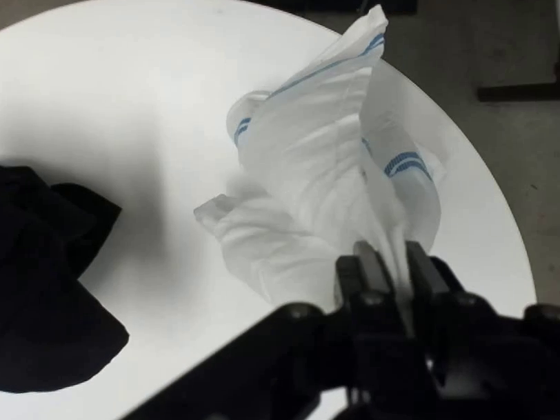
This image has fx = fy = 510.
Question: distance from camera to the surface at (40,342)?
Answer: 15.0 inches

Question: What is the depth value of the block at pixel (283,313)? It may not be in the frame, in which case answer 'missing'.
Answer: missing

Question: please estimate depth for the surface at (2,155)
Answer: 23.8 inches

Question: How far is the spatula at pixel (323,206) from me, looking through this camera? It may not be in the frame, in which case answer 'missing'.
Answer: missing

